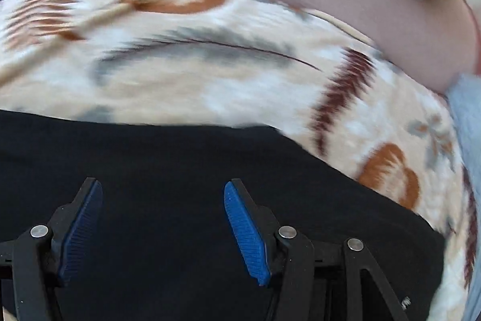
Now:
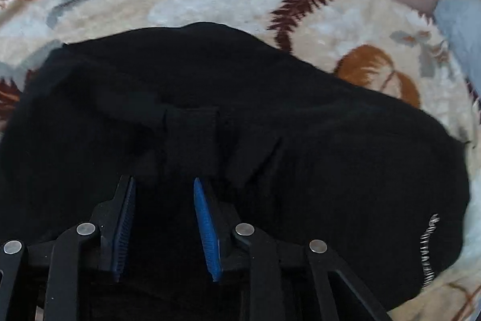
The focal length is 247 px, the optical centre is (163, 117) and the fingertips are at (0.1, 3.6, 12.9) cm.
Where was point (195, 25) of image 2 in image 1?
[250, 127]
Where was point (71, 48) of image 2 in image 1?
[125, 124]
